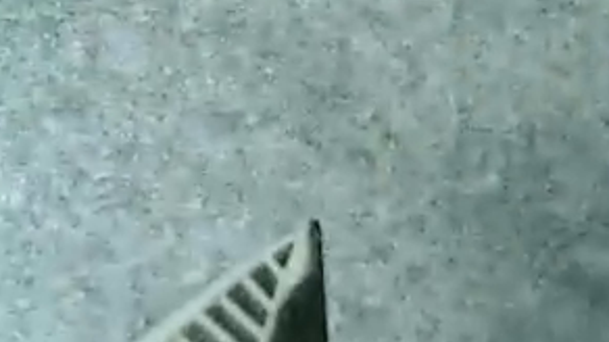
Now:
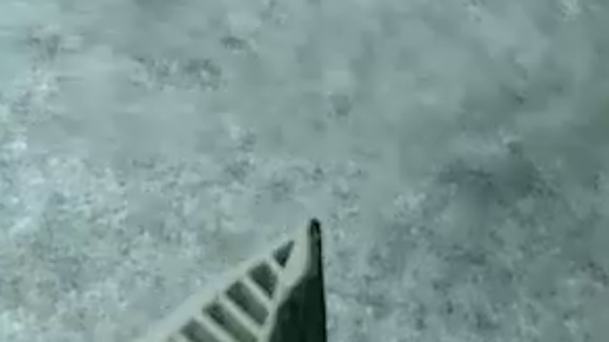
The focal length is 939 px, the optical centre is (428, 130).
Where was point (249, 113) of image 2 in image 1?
[395, 198]
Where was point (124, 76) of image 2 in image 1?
[291, 152]
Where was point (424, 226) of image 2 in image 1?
[537, 319]
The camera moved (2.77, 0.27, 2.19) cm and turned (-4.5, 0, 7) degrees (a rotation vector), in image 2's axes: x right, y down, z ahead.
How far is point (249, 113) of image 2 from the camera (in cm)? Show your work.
Same point in image 1: (395, 198)
Lens distortion: small
With the camera's turn undone = (395, 198) rotated by (4.5, 0, -7) degrees = (399, 128)
Disparity in x = 399 - 249 = 150 px
Pixels from centre = 399 - 428 = -29 px
Depth = (focal length * move right - pixels from centre * move ahead) / disparity = (939 * 2.77 - (-29) * 2.19) / 150 = (2601.03 - (-63.51)) / 150 = 2664.54 / 150 = 17.8 cm
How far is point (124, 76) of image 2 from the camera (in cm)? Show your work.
Same point in image 1: (291, 152)
Lens distortion: small
With the camera's turn undone = (291, 152) rotated by (4.5, 0, -7) degrees = (290, 95)
Disparity in x = 290 - 124 = 166 px
Pixels from centre = 290 - 428 = -138 px
Depth = (focal length * move right - pixels from centre * move ahead) / disparity = (939 * 2.77 - (-138) * 2.19) / 166 = (2601.03 - (-302.22)) / 166 = 2903.25 / 166 = 17.5 cm
